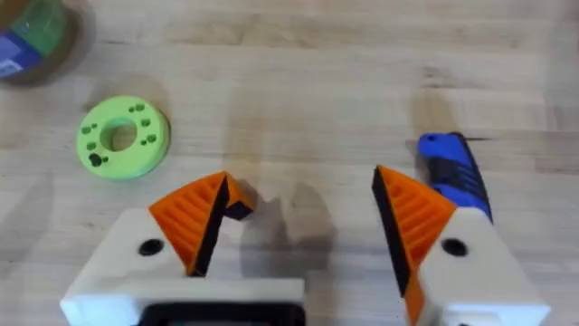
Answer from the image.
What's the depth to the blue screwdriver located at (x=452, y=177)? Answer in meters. About 0.300 m from the camera.
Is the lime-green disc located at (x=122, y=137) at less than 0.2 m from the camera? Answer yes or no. No
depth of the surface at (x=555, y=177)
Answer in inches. About 13.2 in from the camera.
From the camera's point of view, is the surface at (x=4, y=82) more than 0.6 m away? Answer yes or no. No
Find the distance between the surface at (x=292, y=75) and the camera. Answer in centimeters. 37.1 cm from the camera.
